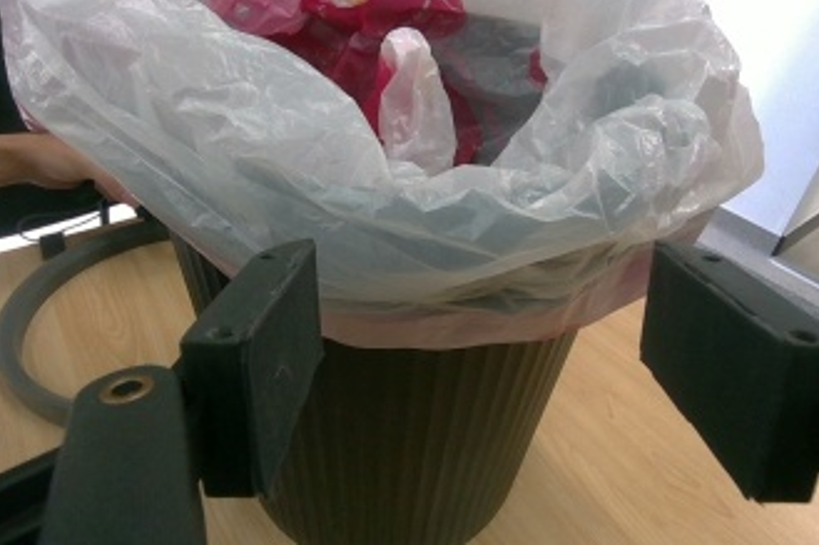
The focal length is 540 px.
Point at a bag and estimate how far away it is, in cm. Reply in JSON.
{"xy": [484, 252], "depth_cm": 13.6}
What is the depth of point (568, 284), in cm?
17.9
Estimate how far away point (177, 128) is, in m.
0.144
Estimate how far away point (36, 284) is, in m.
0.484
